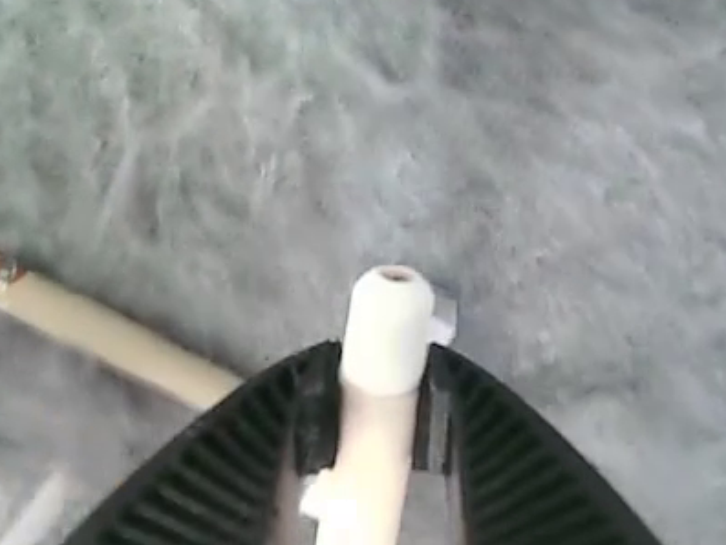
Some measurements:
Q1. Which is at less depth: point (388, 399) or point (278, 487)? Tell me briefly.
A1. Point (278, 487), by the look of it.

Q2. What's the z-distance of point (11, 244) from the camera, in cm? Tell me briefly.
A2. About 22.9 cm from the camera.

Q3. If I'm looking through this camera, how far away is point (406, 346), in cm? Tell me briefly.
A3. Estimated at 12.8 cm.

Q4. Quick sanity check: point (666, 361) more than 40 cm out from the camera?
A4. No.

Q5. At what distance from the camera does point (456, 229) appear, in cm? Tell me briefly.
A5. The camera is 20.1 cm from point (456, 229).

